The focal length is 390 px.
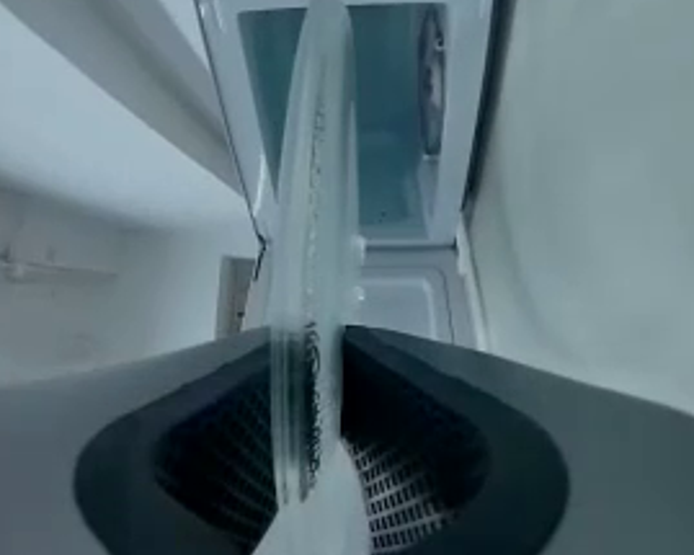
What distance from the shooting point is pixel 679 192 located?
12.0 cm

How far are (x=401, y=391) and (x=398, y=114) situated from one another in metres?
0.545

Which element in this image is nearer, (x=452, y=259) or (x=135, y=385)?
(x=135, y=385)

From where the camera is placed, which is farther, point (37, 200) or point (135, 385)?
point (37, 200)

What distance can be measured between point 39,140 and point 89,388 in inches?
57.40

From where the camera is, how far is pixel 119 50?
734mm

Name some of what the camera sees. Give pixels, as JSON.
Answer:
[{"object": "plate", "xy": [303, 233]}]

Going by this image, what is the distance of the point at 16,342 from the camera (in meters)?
2.417

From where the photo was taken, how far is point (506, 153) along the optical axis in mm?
308

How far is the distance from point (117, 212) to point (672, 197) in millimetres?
2848

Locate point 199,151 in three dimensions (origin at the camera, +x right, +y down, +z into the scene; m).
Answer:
(-0.526, -0.423, 1.278)

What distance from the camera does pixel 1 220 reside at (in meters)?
1.975

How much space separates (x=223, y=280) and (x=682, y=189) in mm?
3451

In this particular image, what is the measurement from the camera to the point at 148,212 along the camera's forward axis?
2.326 metres

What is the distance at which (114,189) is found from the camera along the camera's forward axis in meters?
1.699

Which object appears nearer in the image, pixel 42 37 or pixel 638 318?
pixel 638 318

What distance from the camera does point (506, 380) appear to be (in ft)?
0.293

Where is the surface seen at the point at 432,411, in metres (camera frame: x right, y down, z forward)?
(0.018, 0.029, 0.086)
